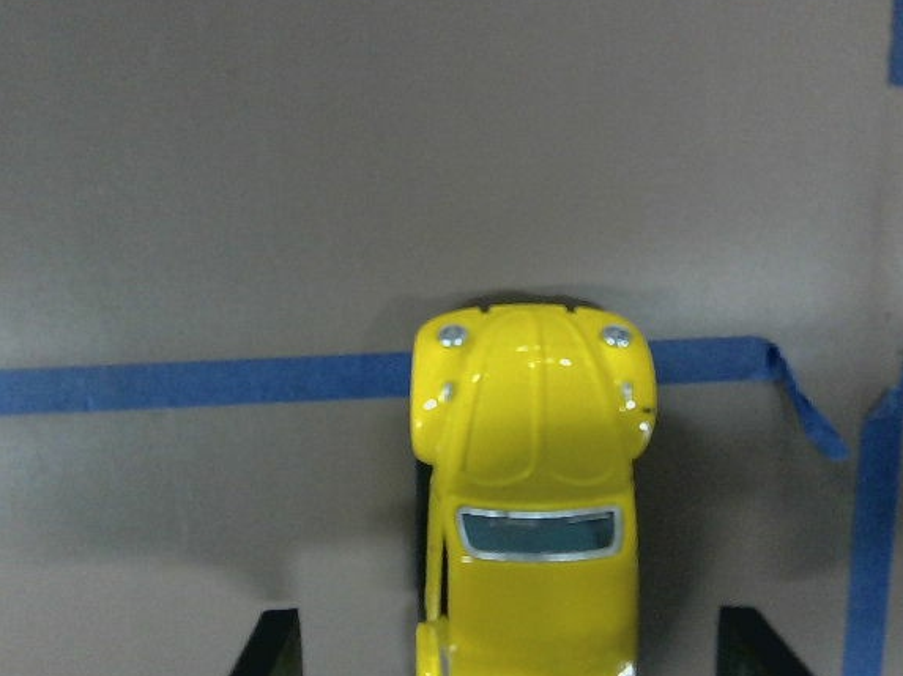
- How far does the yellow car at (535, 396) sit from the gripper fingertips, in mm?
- 55mm
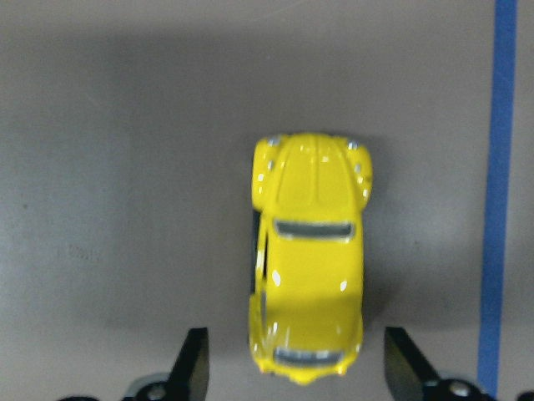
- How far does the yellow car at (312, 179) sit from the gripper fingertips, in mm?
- 68mm
